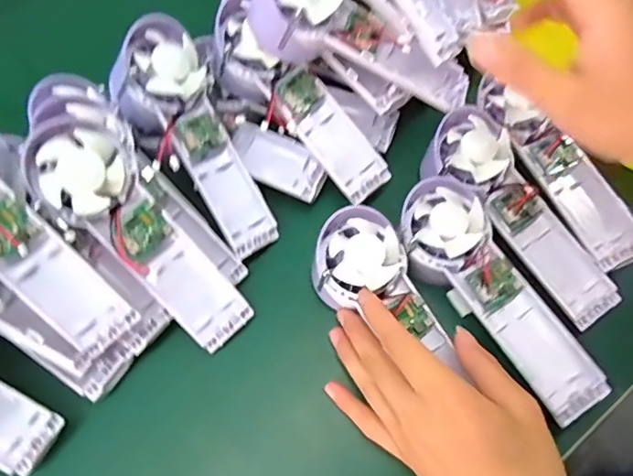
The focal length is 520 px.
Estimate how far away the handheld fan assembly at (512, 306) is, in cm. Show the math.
Opposite edges: (412, 187), (576, 419)
Physical span ~ 19.1 cm
Span in pixels = sqrt((576 - 412)**2 + (419 - 187)**2) = 284 px
Distance from the camera = focal length * physical span / span in pixels = 520 * 19.1 / 284 = 35.0 cm
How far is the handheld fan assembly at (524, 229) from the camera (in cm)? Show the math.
Opposite edges: (437, 127), (620, 303)
Physical span ~ 18.8 cm
Span in pixels = sqrt((620 - 437)**2 + (303 - 127)**2) = 254 px
Distance from the camera = focal length * physical span / span in pixels = 520 * 18.8 / 254 = 38.5 cm
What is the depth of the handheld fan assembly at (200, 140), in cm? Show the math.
Opposite edges: (130, 26), (251, 255)
Physical span ~ 19.4 cm
Span in pixels = sqrt((251 - 130)**2 + (255 - 26)**2) = 259 px
Distance from the camera = focal length * physical span / span in pixels = 520 * 19.4 / 259 = 38.9 cm
